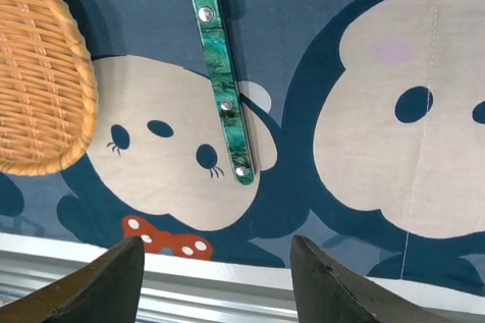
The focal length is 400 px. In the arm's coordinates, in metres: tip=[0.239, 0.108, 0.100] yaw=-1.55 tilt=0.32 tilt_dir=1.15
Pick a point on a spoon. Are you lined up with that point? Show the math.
Spoon: pixel (222, 91)
Where the gripper would land: (264, 119)
Gap right in the image ≈ -0.021 m
Gap up in the image ≈ 0.016 m
Image right, in the arm's axes = (cos(yaw), sin(yaw)) = (cos(-1.55), sin(-1.55)) = (0.021, -1.000)
Image up, in the arm's axes = (-sin(yaw), cos(yaw)) = (1.000, 0.021)
Move = gap right × image right + gap up × image up = -0.021 × (0.021, -1.000) + 0.016 × (1.000, 0.021) = (0.016, 0.021) m
New position = tip + move = (0.239, 0.108) + (0.016, 0.021) = (0.255, 0.129) m
Length of the move = √(0.016² + 0.021²) = 0.026 m
Lined up (within 0.02 m)? 0.026 ≥ 0.02, so no
